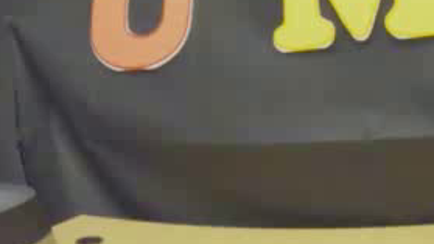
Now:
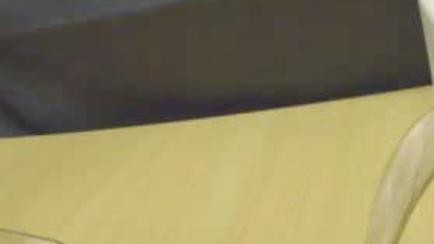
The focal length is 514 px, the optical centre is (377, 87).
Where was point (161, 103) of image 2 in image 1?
[278, 216]
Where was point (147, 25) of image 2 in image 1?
[282, 156]
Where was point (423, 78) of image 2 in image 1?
out of view
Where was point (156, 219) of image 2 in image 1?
out of view
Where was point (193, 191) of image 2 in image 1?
out of view
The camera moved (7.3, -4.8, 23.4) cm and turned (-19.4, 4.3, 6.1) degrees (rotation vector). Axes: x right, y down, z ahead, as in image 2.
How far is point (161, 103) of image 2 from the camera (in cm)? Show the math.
Match in image 1: (278, 216)
Lens distortion: too large to triangulate
Depth by eye ≈ 68.4 cm
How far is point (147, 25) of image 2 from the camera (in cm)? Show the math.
Match in image 1: (282, 156)
Lens distortion: too large to triangulate
Depth by eye ≈ 62.9 cm
